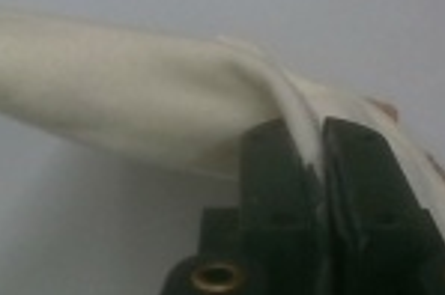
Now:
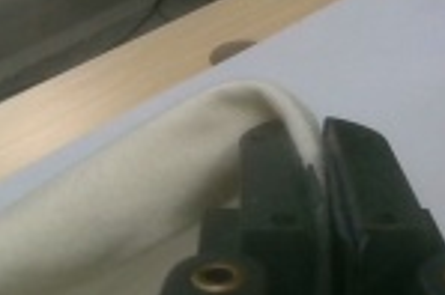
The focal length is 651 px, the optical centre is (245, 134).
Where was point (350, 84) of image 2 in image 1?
out of view
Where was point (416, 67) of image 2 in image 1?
out of view
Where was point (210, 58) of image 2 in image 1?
out of view
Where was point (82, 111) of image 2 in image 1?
out of view
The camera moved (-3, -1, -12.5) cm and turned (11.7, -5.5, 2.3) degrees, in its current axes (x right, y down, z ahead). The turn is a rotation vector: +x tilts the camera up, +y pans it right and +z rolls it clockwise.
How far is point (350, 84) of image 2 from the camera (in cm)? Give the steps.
Match in image 1: out of view, so can't triangulate
Estimated depth: about 44.7 cm
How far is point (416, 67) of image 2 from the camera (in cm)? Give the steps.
Match in image 1: out of view, so can't triangulate
Estimated depth: about 46.1 cm
